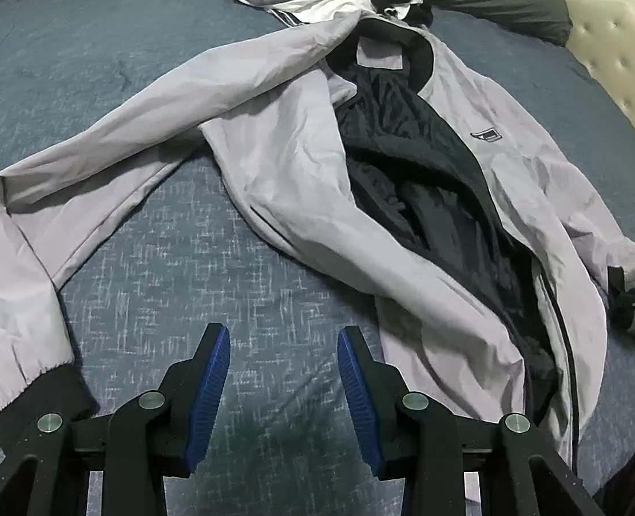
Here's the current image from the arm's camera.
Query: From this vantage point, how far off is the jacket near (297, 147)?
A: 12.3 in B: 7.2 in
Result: A: 12.3 in
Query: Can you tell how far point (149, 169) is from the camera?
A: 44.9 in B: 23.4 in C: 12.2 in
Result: C: 12.2 in
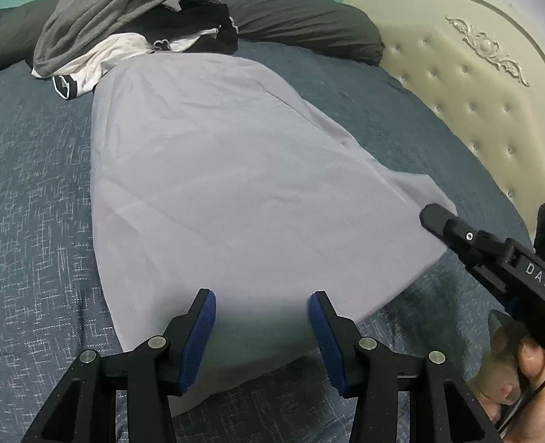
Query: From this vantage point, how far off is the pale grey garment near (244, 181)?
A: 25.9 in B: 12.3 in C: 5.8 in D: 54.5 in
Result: C: 5.8 in
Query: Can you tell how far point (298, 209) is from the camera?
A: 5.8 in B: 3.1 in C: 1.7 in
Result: A: 5.8 in
